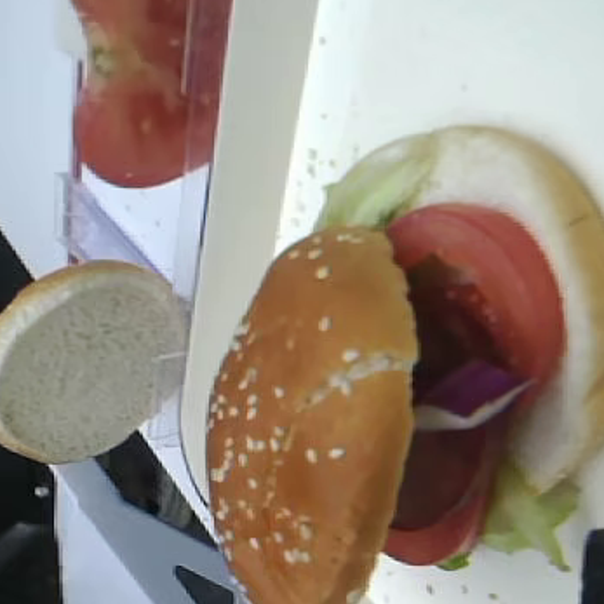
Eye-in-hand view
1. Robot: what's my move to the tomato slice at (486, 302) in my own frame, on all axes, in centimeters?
Right: 3.5 cm, up: 1.9 cm and forward: 7.3 cm
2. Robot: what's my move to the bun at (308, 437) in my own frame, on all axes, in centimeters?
Left: 0.2 cm, up: 0.4 cm and forward: 4.0 cm
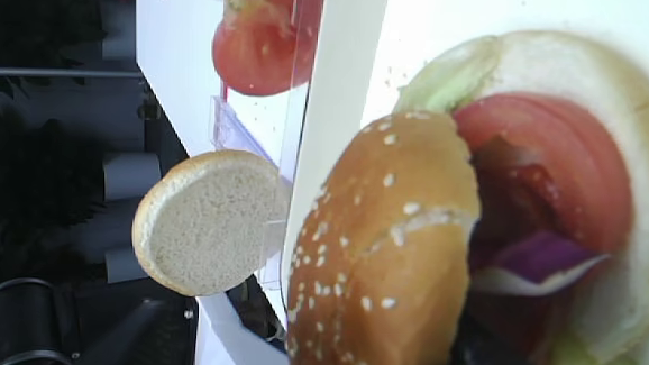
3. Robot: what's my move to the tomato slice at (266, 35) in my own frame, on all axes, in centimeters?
Left: 1.5 cm, up: 5.0 cm and forward: 15.1 cm
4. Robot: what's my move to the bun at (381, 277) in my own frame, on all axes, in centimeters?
Right: 1.5 cm, up: 2.1 cm and back: 0.8 cm
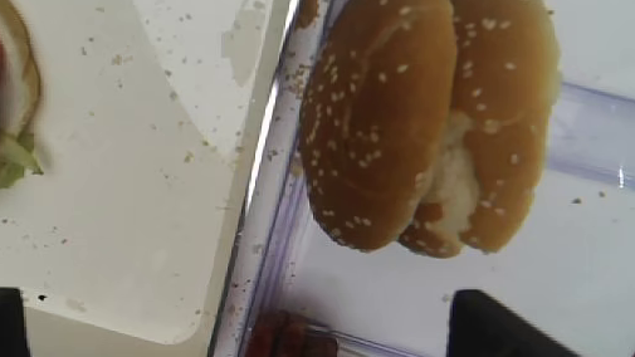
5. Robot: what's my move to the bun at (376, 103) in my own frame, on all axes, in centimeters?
Right: 3.7 cm, up: 3.0 cm and forward: 5.9 cm
